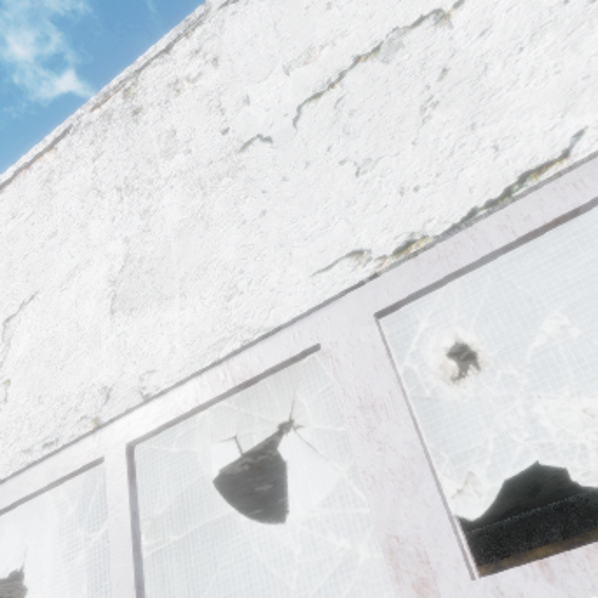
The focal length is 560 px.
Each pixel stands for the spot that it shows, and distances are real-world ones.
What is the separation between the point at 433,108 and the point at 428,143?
0.19 meters

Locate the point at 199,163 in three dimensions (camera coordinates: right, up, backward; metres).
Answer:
(-0.59, 0.79, -3.34)

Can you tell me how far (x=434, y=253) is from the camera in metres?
2.29

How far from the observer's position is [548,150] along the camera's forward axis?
218 cm

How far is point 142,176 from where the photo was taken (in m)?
3.61

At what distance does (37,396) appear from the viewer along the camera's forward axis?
10.6 ft

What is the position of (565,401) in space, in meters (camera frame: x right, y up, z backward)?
(4.71, -1.85, -9.87)

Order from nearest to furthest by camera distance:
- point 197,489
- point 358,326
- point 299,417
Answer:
point 358,326 < point 299,417 < point 197,489

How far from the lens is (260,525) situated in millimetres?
11928

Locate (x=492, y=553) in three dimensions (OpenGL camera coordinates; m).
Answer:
(6.30, -8.34, -17.83)

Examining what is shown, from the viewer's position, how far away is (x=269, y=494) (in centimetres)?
1028

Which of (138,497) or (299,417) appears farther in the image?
(299,417)

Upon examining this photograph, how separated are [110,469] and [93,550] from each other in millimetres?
9392

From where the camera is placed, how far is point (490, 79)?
247cm

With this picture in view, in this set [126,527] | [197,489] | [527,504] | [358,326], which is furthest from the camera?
[527,504]

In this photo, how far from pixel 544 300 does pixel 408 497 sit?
5.44m

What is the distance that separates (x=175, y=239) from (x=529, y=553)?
6.32 m

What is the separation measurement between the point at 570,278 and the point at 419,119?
4.63 m

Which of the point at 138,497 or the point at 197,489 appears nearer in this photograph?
the point at 138,497

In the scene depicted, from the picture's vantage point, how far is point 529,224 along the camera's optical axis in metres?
2.13

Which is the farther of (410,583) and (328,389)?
(328,389)

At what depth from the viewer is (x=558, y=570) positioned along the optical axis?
1.61 metres

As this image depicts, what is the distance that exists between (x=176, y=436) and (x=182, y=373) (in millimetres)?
5019
